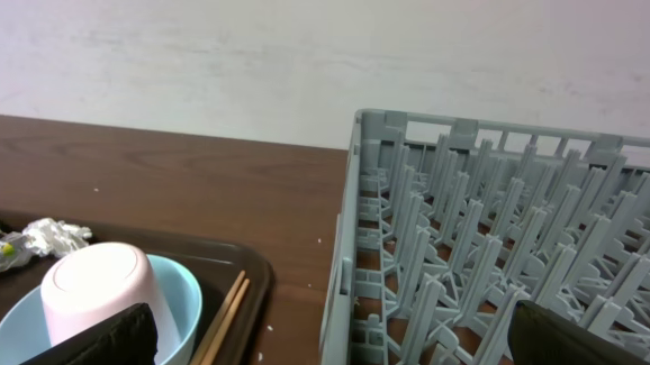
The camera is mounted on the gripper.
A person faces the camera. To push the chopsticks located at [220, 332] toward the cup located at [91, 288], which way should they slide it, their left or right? right
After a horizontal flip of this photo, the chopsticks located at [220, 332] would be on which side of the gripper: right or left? right
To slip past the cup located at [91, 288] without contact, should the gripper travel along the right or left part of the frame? right
